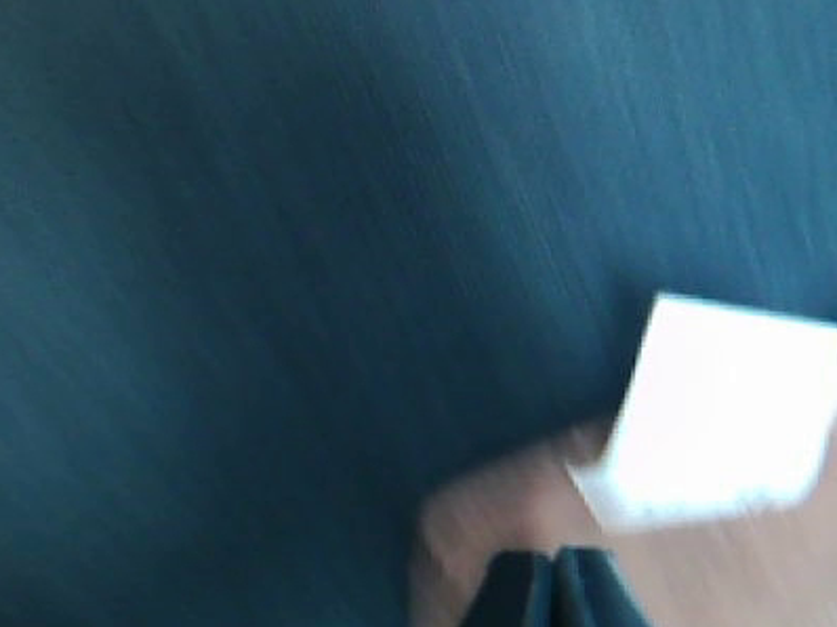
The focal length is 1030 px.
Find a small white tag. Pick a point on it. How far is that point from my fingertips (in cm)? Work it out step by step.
Where the fingertips would meet: at (546, 626), depth ≈ 12.1 cm
Small white tag: at (735, 394), depth ≈ 17.2 cm
Forward = object depth − fingertip depth = 17.2 − 12.1 = 5.1 cm
Right of the fingertips ≈ 3.1 cm
Down from the fingertips ≈ -2.5 cm
Distance = √(forward² + right² + down²) = √(5.1² + 3.1² + (-2.5)²) = 6.5 cm
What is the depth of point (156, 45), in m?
0.15
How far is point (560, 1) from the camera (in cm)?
16.5
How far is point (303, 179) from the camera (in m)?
0.16
